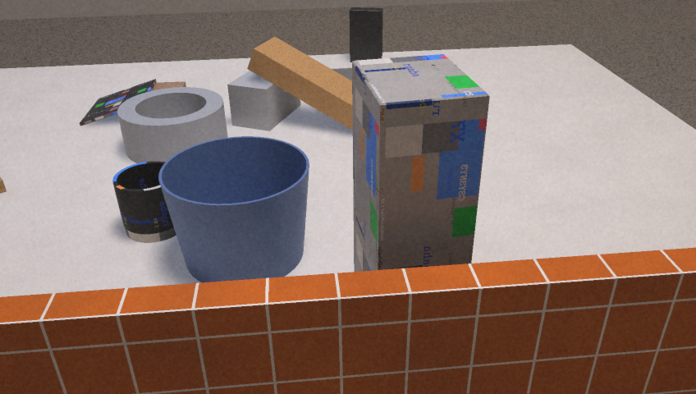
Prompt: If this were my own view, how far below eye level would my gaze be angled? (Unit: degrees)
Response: Roughly 30 deg.

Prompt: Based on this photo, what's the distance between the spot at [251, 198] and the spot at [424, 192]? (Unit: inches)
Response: Roughly 9.9 inches.

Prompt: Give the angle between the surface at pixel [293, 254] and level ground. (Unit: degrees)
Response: Roughly 84 deg.

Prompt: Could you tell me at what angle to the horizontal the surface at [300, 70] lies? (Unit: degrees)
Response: Roughly 24 deg.

